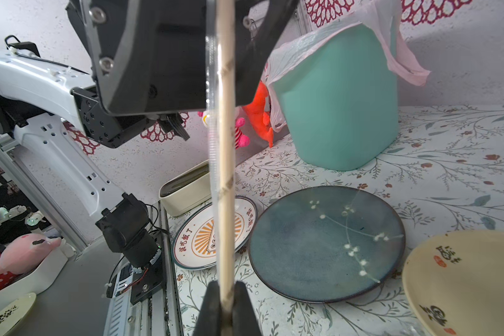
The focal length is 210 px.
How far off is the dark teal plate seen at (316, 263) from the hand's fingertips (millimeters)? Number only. 245
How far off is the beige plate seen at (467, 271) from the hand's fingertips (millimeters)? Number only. 284
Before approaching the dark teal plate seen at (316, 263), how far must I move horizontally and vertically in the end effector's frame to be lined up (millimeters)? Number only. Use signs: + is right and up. [124, -147]
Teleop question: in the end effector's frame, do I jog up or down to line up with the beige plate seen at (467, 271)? down
